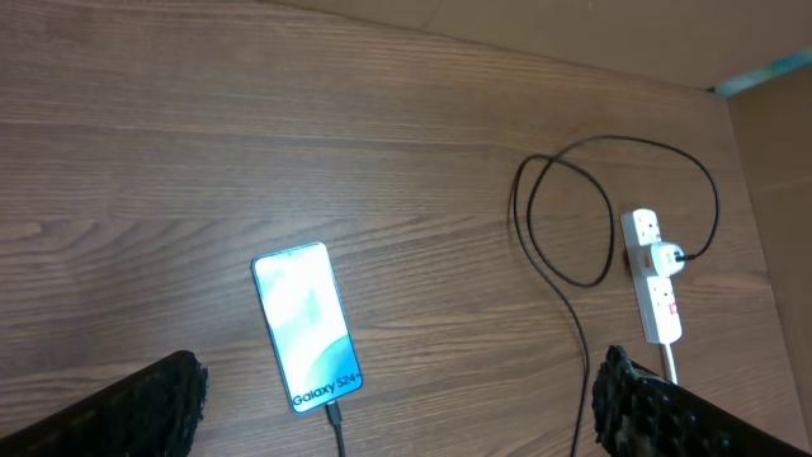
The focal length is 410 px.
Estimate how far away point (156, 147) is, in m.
0.393
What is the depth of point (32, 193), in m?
0.346
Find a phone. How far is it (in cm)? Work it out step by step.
Location: (297, 286)
Opposite edges: (286, 250), (329, 401)
Span in pixels = sqrt((329 - 286)^2 + (401 - 250)^2) = 157 px
Actual span ≈ 15.6 cm
Distance = focal length * actual span / span in pixels = 410 * 15.6 / 157 = 40.7 cm
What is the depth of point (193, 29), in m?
0.429
